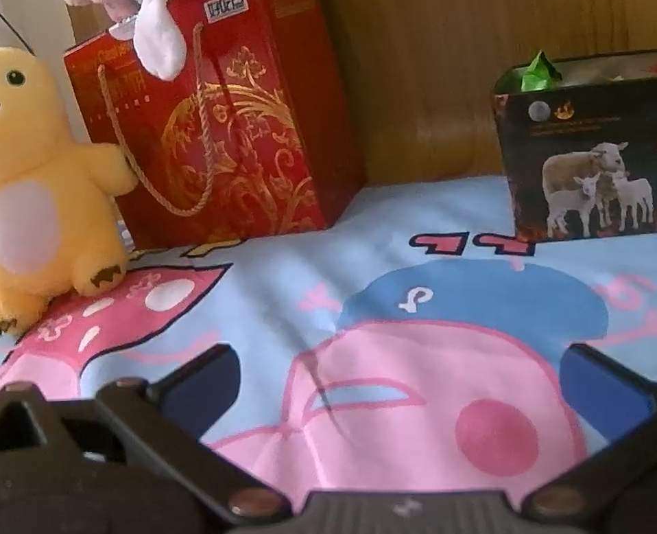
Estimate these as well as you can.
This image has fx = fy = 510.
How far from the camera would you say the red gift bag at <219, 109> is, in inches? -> 13.8 inches
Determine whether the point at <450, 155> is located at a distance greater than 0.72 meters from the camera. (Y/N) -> N
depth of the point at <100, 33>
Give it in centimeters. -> 35.3 centimeters
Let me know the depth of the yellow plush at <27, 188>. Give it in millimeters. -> 336 millimeters
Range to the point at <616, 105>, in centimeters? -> 20.8 centimeters
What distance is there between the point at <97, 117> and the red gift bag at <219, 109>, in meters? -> 0.128 meters
